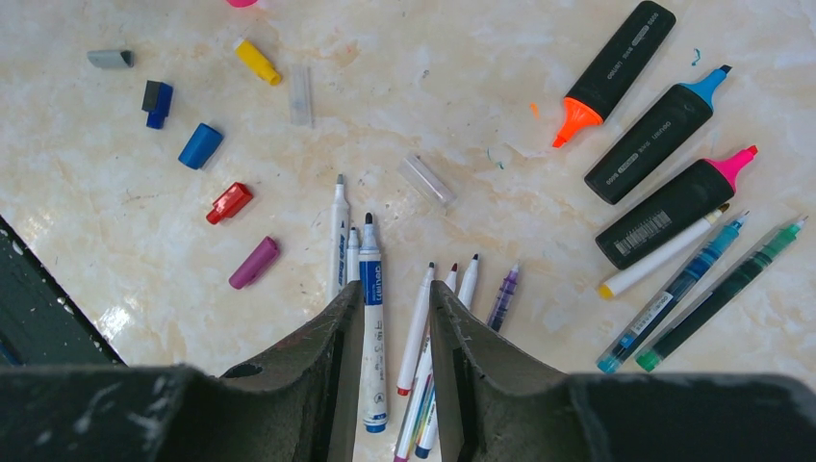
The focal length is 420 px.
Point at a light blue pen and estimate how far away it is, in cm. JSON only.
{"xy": [667, 298], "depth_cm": 23.8}
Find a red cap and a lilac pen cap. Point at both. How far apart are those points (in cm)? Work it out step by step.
Red cap: at (236, 196), depth ≈ 28.4 cm
Lilac pen cap: at (265, 254), depth ≈ 28.1 cm
Gap across the image ≈ 4.5 cm
Depth gap = 28.4 - 28.1 = 0.3 cm
Total distance = √(gap across the image² + depth gap²) = √(4.5² + 0.3²) = 4.5 cm
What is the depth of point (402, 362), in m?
0.266
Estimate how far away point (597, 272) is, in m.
0.254
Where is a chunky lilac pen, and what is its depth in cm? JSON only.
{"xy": [508, 284], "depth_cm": 25.6}
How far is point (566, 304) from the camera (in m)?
0.256
